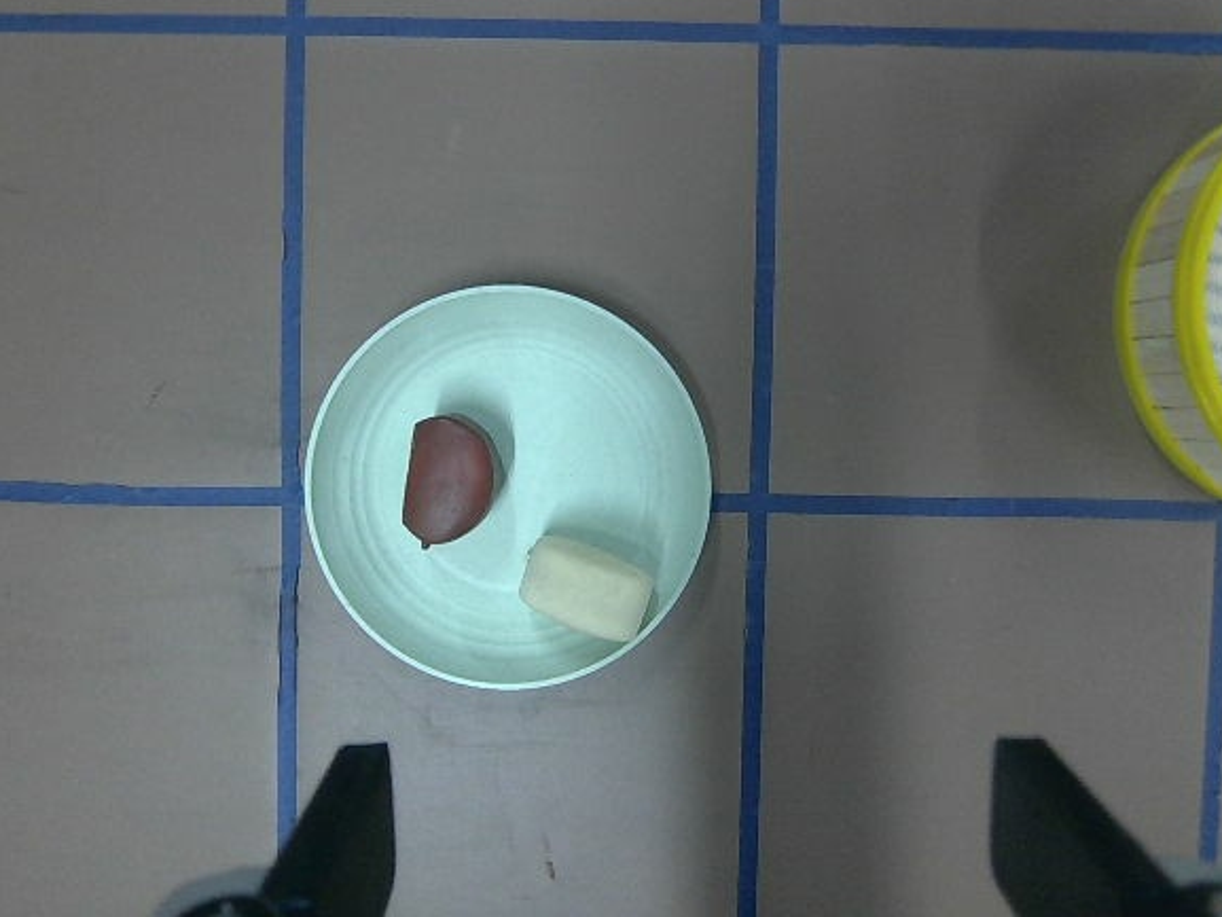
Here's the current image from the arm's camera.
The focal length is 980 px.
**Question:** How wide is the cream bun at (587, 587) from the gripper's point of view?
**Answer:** About 3.9 centimetres

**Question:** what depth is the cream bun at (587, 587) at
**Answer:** About 46.2 centimetres

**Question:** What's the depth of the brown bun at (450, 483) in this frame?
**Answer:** About 46.8 centimetres

